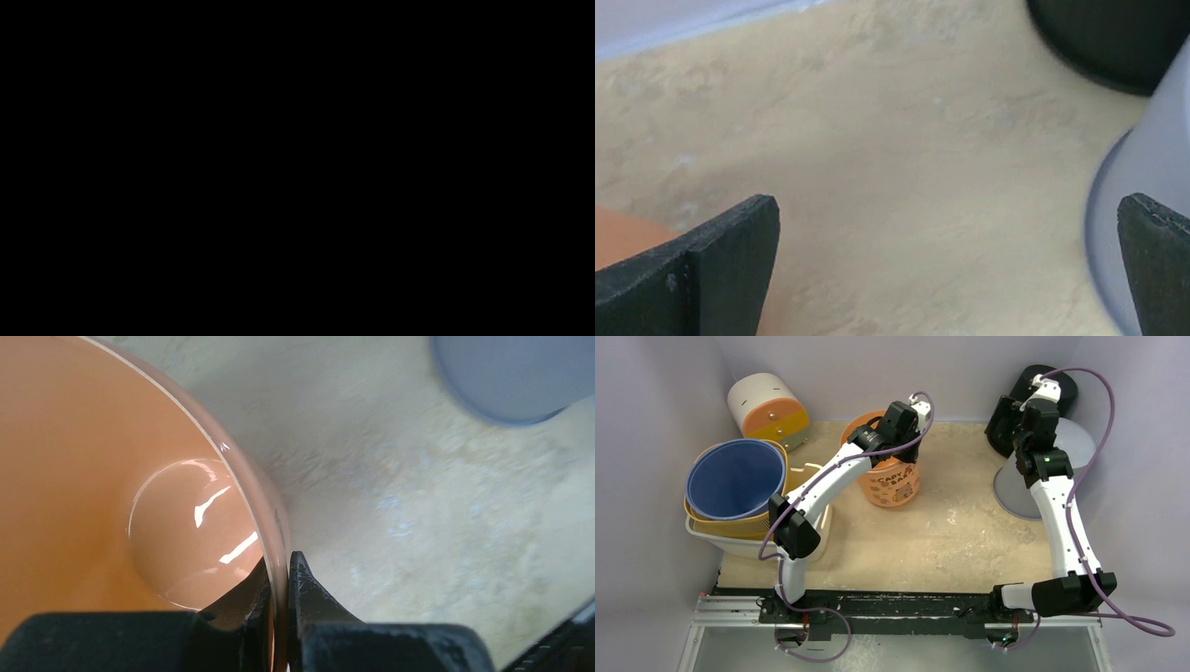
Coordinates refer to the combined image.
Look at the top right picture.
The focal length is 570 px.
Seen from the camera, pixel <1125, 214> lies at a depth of 5.5 in.
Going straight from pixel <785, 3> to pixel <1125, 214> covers 21.2 in.
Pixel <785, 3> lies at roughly 24.2 in from the camera.
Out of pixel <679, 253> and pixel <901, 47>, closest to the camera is pixel <679, 253>.
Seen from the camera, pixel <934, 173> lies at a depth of 20.3 in.
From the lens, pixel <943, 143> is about 20.6 in away.
